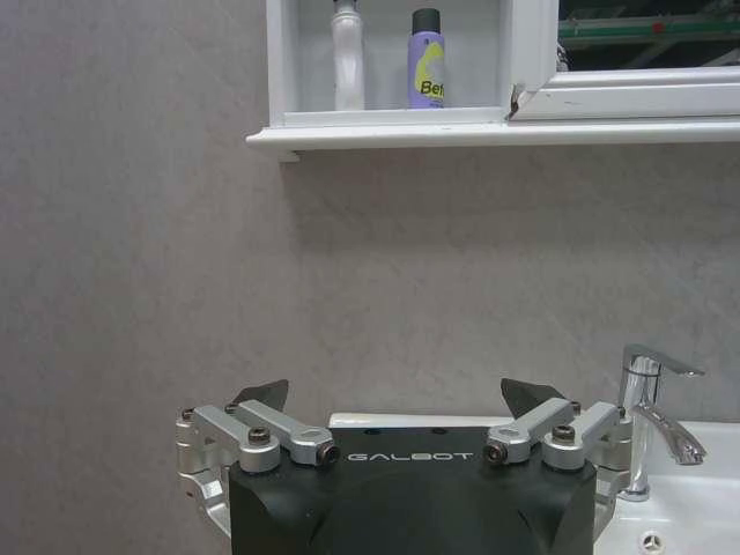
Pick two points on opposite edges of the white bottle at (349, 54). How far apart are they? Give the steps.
Physical size ≈ 3.5 cm
Edge pixels: (334, 56), (363, 54)
Size in the image = √((363 − 334)² + (56 − 54)²) = 29 px
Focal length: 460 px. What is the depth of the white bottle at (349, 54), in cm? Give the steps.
Distance = focal length × physical size / size in the image = 460 × 3.5 / 29 = 55.5 cm
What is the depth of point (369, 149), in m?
0.604
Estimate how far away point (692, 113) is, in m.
0.476
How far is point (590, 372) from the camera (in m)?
0.630
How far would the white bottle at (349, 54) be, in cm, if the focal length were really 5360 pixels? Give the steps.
Distance = focal length × physical size / size in the image = 5360 × 3.5 / 29 = 646.9 cm
